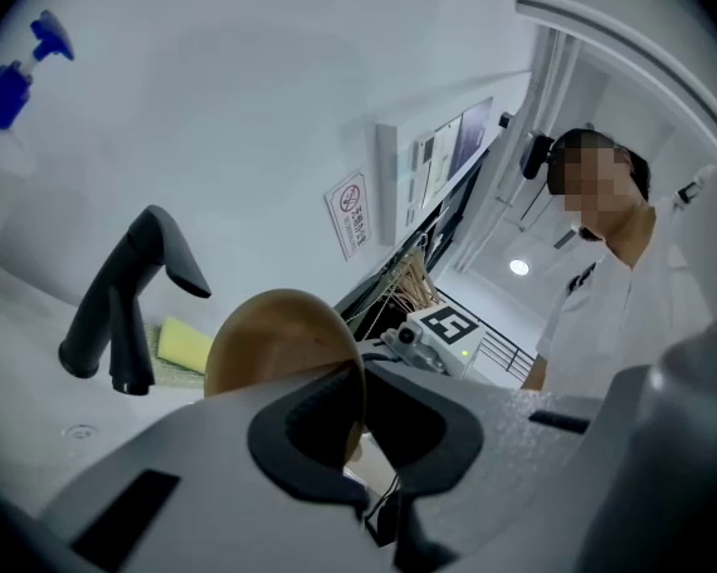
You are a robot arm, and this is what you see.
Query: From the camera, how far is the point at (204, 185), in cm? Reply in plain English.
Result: In camera coordinates, the point at (204, 185) has a depth of 17.5 centimeters.
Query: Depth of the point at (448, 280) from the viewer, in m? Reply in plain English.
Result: From the lens, the point at (448, 280) is about 5.546 meters away.
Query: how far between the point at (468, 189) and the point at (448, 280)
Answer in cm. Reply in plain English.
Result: A straight line from the point at (468, 189) to the point at (448, 280) would be 278.7 centimeters long.
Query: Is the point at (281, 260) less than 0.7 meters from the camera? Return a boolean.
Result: True
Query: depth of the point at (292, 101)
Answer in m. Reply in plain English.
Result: Looking through the camera, the point at (292, 101) is about 0.180 meters away.
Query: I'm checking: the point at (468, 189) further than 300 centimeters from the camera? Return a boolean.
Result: True
